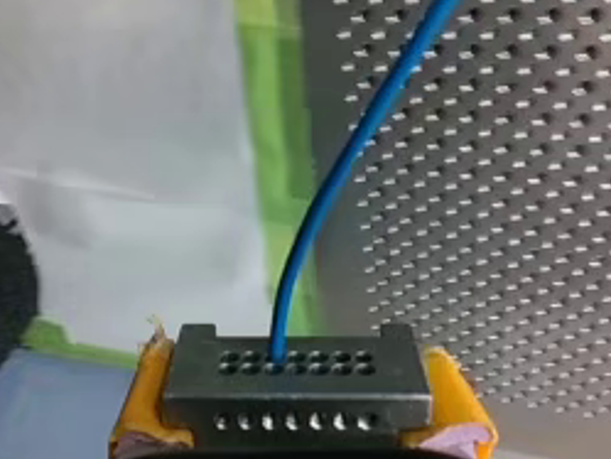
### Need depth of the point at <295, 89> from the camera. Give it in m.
0.470 meters

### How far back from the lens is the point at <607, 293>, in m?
0.492 meters

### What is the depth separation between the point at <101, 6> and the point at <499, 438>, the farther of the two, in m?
0.137 meters

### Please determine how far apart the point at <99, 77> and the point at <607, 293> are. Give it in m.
0.377 meters

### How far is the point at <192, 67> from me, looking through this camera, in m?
0.488 meters

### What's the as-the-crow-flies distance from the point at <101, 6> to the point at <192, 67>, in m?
0.070 meters

